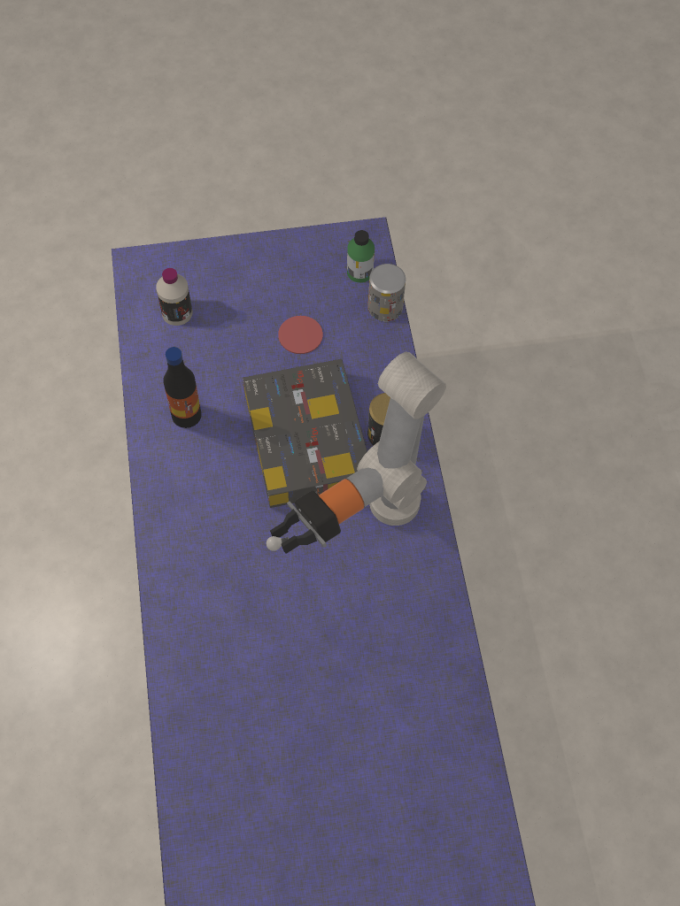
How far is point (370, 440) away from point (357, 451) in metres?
0.071

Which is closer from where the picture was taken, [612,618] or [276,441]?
[276,441]

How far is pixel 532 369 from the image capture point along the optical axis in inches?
124.98

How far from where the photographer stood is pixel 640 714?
9.008 ft

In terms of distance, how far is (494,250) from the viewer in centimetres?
335.4

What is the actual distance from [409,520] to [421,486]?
0.101 metres

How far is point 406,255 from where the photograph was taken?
3.343 meters

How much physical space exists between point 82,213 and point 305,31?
3.202 feet

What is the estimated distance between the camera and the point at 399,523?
2233 mm

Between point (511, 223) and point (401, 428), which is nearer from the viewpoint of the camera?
point (401, 428)

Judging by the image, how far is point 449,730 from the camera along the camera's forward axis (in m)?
2.067

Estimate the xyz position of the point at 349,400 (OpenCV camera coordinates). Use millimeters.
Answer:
(18, -104, 2304)

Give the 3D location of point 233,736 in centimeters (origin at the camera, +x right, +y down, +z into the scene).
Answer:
(-18.8, 49.9, 205.7)

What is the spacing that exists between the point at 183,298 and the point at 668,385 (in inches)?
56.74

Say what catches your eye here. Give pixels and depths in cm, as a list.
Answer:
- box (304,429): 227.3 cm
- bottle (360,257): 242.5 cm

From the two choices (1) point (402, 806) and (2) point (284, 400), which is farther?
(2) point (284, 400)

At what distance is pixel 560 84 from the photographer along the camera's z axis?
11.977ft

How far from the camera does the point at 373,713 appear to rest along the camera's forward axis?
81.84 inches
